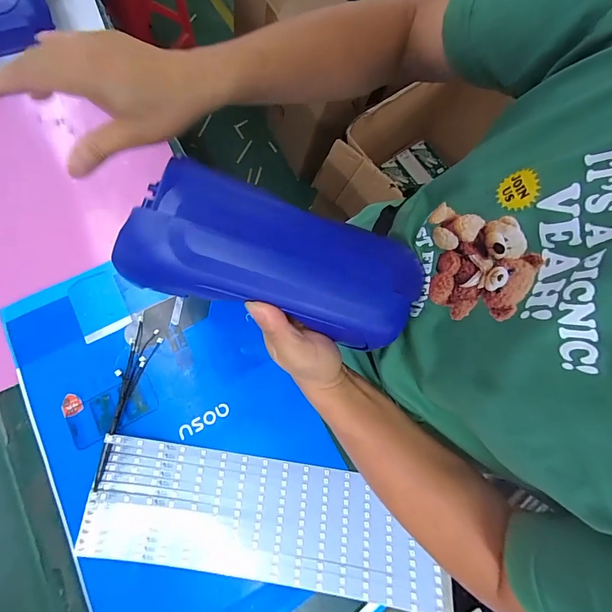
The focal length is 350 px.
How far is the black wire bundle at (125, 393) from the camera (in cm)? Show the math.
Endpoints: (148, 337), (97, 491)
Real span ≈ 22.3 cm
Span in pixels = sqrt((148 - 97)^2 + (491 - 337)^2) = 162 px
Distance from the camera = focal length * real span / span in pixels = 350 * 22.3 / 162 = 48.2 cm
